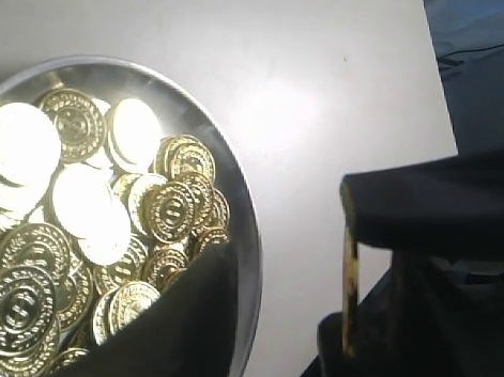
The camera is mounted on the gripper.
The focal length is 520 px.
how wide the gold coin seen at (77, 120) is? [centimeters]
2.4 cm

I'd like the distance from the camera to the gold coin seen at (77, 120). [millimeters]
252 mm

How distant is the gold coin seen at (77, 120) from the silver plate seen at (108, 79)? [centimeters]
2.9 cm

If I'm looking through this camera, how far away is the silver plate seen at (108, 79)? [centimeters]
27.1 cm

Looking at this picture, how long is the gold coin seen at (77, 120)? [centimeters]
3.4 cm

